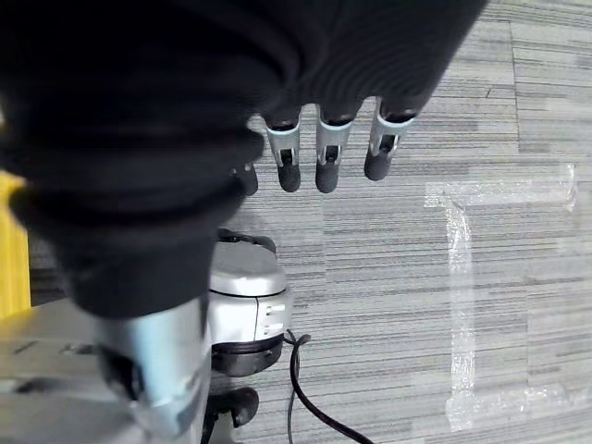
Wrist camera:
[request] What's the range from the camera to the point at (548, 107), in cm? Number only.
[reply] 64.1
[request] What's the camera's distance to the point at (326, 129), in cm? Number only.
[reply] 13.4
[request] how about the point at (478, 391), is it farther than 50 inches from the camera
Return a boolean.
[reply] false
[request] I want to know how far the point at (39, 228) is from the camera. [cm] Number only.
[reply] 6.3
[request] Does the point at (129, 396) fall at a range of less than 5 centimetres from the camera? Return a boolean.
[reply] false
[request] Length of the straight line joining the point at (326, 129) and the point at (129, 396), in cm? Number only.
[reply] 12.8
